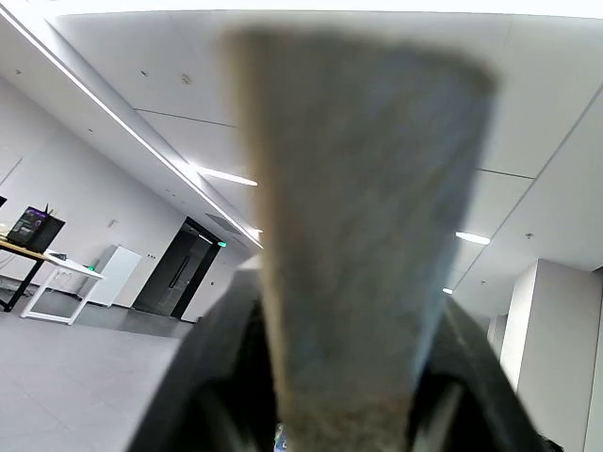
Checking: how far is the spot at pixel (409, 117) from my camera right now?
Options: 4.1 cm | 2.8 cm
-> 4.1 cm
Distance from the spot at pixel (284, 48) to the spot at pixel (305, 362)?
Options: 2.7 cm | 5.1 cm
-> 5.1 cm
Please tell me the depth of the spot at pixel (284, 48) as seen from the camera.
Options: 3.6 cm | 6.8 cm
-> 3.6 cm
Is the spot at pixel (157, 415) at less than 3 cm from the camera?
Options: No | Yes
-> No
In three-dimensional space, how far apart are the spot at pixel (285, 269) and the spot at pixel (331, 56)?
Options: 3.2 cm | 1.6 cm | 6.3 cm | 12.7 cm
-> 3.2 cm
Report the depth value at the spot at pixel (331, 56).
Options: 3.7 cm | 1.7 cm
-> 3.7 cm
